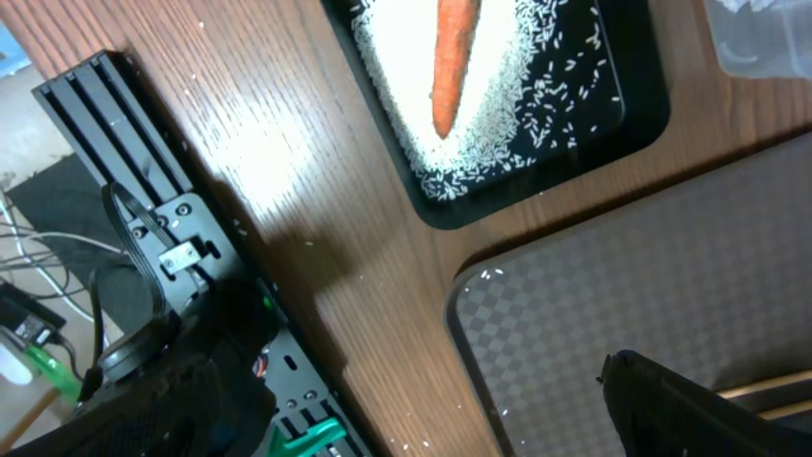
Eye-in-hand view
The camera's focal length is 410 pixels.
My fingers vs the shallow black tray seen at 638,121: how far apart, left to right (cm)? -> right: 16.8cm
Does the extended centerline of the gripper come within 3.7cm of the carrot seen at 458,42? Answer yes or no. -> no
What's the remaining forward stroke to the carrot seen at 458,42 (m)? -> about 0.227m
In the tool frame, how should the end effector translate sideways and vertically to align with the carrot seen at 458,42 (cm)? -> right: 3.3cm, then up: 6.3cm
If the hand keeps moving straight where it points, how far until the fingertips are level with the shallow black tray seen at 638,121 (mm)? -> about 234mm
